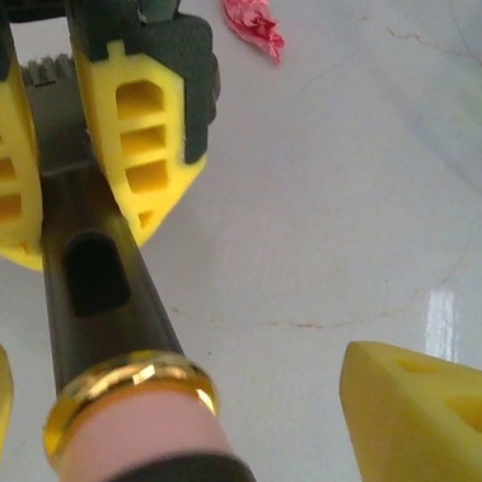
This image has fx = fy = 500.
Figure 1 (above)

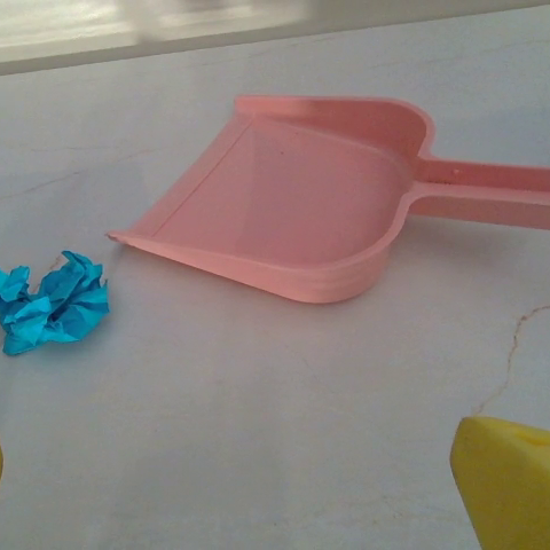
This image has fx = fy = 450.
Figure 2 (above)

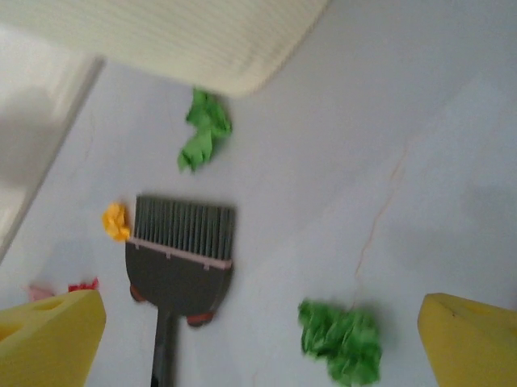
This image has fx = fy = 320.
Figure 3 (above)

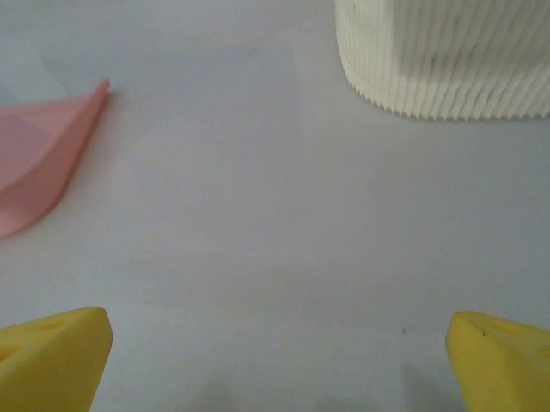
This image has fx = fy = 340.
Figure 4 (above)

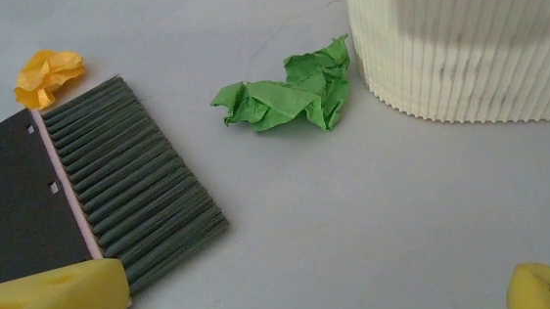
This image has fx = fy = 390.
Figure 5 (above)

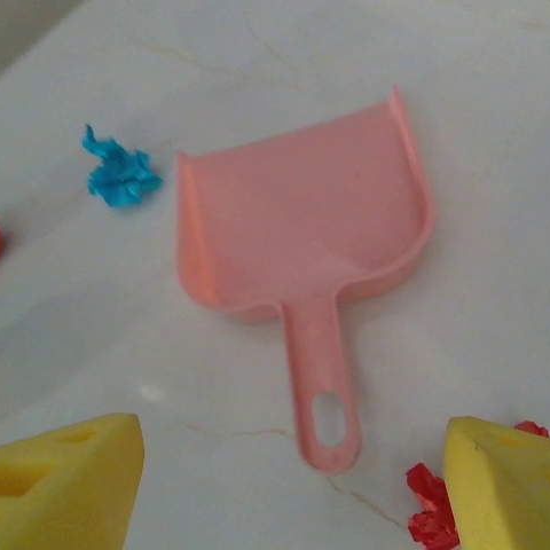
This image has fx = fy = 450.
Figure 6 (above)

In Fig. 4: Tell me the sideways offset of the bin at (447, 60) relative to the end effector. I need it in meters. I'd say 0.078 meters to the right.
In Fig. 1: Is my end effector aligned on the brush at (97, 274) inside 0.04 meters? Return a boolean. true
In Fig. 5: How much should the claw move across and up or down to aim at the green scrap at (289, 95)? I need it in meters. Move the gripper 0.014 meters to the left and 0.004 meters up.
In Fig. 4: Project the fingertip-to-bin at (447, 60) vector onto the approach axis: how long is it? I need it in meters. Approximately 0.100 meters.
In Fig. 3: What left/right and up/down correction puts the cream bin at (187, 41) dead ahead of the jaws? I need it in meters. Jog 0.048 meters to the left and 0.069 meters up.
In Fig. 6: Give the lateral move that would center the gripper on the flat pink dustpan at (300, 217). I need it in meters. About 0.005 meters to the right, I think.
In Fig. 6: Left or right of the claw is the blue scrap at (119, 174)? I'd say left.
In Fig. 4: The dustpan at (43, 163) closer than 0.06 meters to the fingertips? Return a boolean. false
